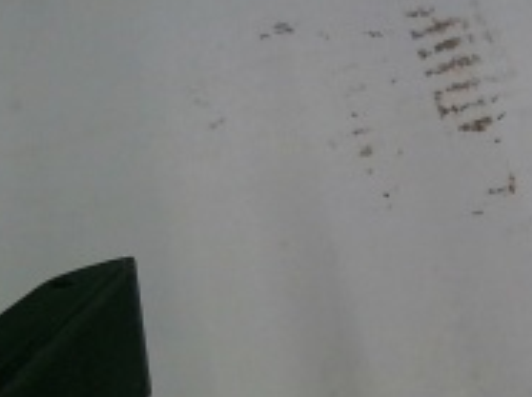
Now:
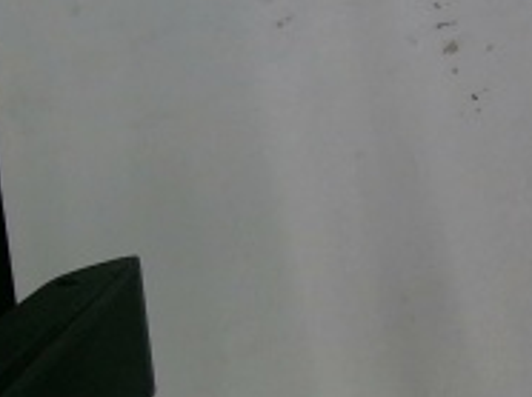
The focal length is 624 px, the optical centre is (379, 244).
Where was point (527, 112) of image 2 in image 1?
[432, 209]
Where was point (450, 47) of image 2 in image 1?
[365, 150]
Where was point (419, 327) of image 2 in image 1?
out of view
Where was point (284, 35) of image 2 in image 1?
[217, 136]
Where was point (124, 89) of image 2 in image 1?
[62, 180]
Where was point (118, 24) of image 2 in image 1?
[59, 120]
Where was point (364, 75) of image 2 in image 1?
[289, 173]
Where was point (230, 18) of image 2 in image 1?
[166, 119]
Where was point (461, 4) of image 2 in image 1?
[375, 114]
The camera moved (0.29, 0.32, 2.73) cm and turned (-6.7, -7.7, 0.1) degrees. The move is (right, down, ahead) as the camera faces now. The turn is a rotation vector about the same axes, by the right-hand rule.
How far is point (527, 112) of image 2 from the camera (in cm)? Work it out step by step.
In image 1: (432, 209)
Lens distortion: small
With the camera's turn undone = (432, 209) rotated by (6.7, 7.7, -0.1) degrees = (519, 133)
Disparity in y = 133 - 112 = 21 px
Pixels from centre = 133 - 244 = -111 px
Depth = (focal length * move down - pixels from centre * move ahead) / disparity = (624 * 0.32 - (-111) * 2.73) / 21 = (199.68 - (-303.03)) / 21 = 502.71 / 21 = 23.9 cm
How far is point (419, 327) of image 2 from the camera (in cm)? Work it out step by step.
In image 1: out of view, so can't triangulate
Depth by eye: about 22.5 cm
